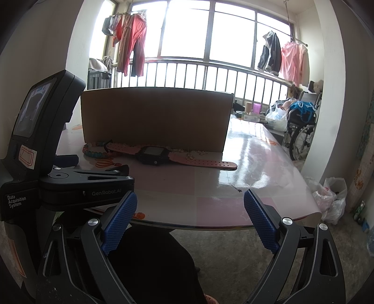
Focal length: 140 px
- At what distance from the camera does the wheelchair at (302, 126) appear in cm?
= 104.5
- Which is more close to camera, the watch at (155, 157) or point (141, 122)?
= watch at (155, 157)
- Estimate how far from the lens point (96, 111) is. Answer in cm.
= 16.9
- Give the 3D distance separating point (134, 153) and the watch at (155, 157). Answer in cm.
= 3.1
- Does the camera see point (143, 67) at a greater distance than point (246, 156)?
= yes
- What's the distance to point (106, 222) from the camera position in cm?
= 6.1
